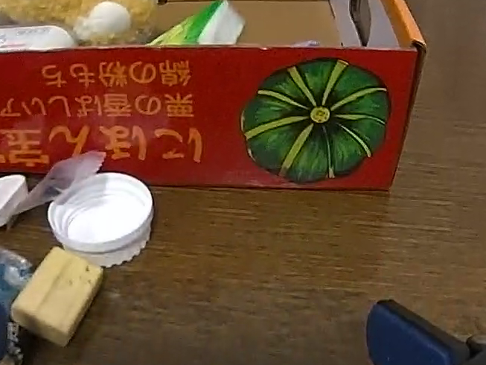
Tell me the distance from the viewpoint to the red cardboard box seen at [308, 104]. 20.8 centimetres
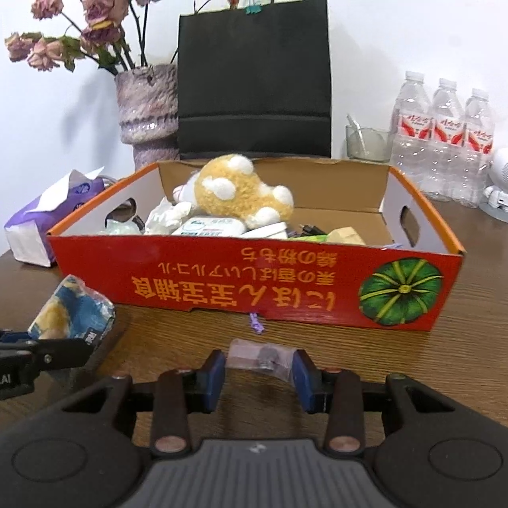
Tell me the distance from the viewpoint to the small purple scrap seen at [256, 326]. 21.2 centimetres
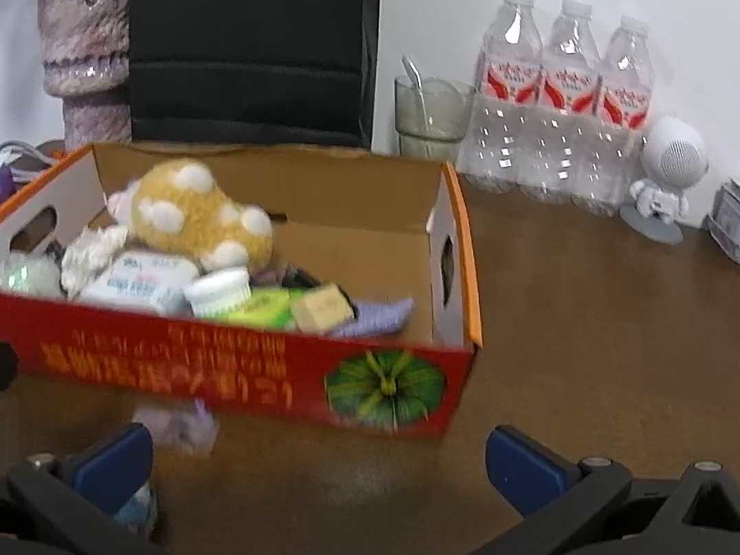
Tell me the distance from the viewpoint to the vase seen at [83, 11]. 45.1 centimetres
